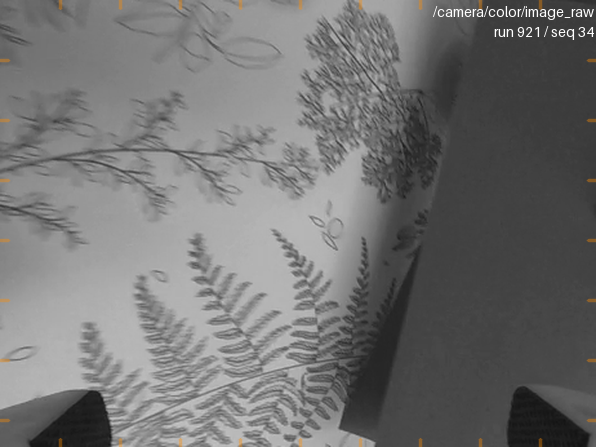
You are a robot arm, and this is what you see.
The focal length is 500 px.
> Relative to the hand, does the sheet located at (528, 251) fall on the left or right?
right
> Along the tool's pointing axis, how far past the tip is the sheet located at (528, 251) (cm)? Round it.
approx. 8 centimeters
